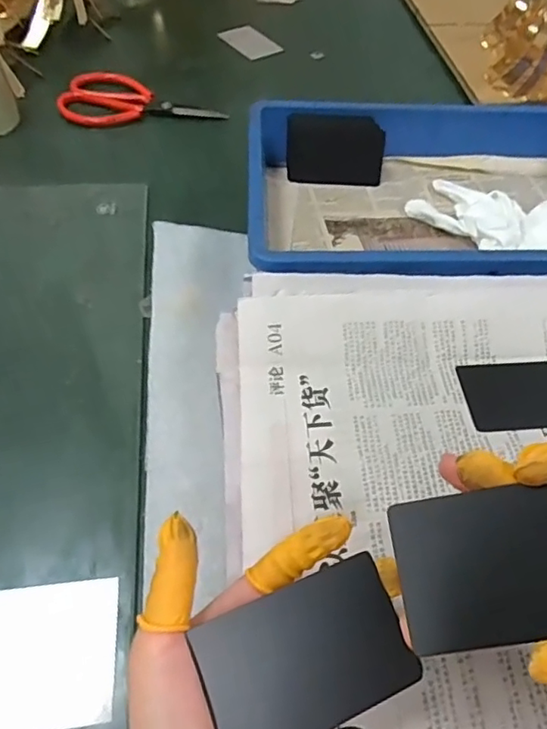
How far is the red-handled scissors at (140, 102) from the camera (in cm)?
63.0
